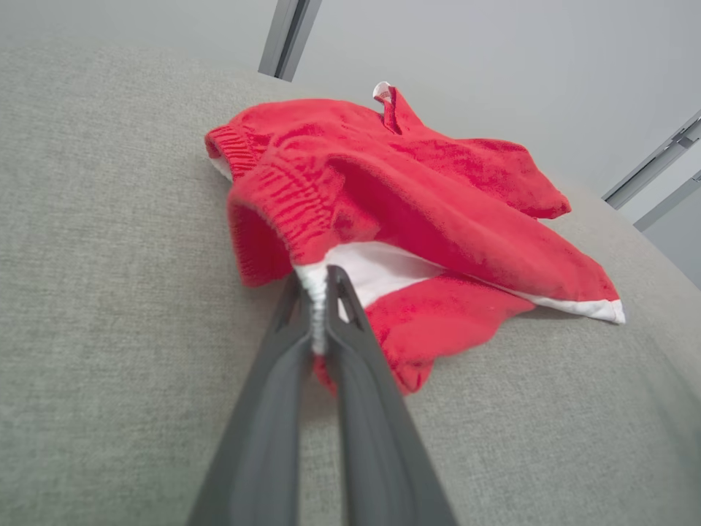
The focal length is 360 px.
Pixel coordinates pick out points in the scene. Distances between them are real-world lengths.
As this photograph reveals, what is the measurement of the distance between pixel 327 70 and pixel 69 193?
0.585m

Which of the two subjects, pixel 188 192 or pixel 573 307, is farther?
pixel 573 307

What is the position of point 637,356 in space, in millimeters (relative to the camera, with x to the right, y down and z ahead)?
(214, 70, 274)

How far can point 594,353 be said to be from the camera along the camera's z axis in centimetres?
24.7

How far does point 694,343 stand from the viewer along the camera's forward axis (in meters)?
0.346

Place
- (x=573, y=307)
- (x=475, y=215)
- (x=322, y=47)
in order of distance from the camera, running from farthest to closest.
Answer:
(x=322, y=47) > (x=573, y=307) > (x=475, y=215)

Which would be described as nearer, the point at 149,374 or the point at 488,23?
the point at 149,374

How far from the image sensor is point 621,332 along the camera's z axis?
0.285 meters

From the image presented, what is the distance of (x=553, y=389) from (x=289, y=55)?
62.0 centimetres

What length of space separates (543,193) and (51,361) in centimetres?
29.9

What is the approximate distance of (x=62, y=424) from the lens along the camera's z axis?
0.324ft

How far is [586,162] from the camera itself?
944mm

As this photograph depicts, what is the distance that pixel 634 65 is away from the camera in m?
0.757

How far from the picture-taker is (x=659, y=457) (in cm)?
21.5

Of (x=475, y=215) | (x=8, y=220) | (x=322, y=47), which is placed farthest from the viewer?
(x=322, y=47)

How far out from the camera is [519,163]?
0.264m

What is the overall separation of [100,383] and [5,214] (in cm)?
8.0

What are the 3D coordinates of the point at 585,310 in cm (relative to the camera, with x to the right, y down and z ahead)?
(16.9, 3.4, 26.6)

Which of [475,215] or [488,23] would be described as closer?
[475,215]

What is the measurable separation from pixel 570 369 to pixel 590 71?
791 mm

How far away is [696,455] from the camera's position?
23.4cm

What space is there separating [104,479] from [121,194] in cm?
11.5

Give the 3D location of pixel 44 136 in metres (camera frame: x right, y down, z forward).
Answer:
(-0.147, -0.060, 0.156)
